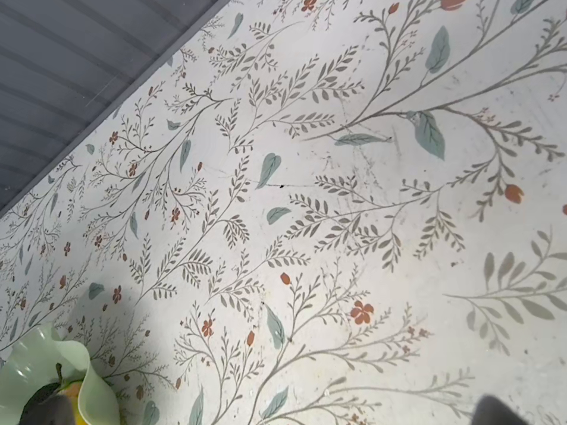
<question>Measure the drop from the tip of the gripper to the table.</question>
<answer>Approximately 156 millimetres</answer>
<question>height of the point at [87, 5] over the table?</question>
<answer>Approximately 83 millimetres</answer>
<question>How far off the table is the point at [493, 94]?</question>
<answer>Approximately 0 millimetres</answer>
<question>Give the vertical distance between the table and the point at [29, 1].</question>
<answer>Approximately 129 millimetres</answer>
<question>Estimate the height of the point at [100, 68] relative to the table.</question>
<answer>Approximately 25 millimetres</answer>
